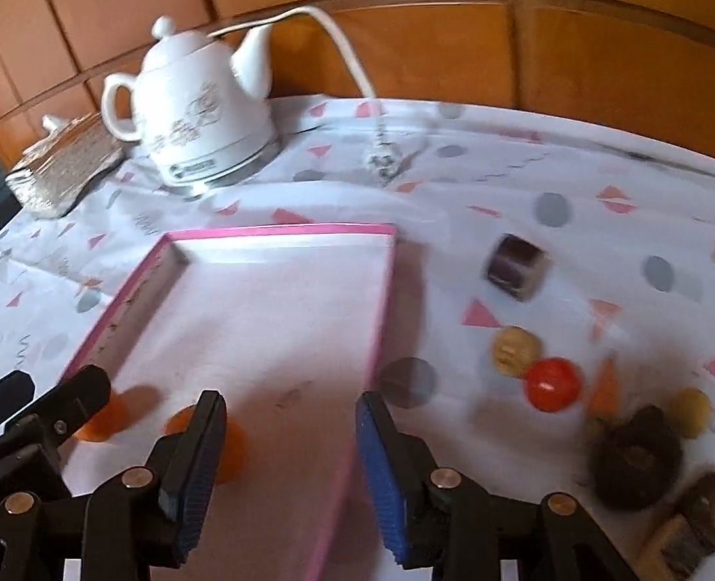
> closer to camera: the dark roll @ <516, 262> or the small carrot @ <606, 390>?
the small carrot
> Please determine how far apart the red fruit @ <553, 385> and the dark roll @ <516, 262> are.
My estimate is 77 millimeters.
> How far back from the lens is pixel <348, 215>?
Somewhere near 312 millimeters.
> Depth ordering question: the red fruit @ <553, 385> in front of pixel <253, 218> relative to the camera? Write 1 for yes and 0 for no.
1
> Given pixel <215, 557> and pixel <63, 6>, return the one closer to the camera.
Pixel <215, 557>, it seems.
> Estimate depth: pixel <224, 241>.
Somewhere near 290 millimeters.
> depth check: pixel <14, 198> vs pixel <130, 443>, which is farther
Pixel <14, 198> is the more distant one.
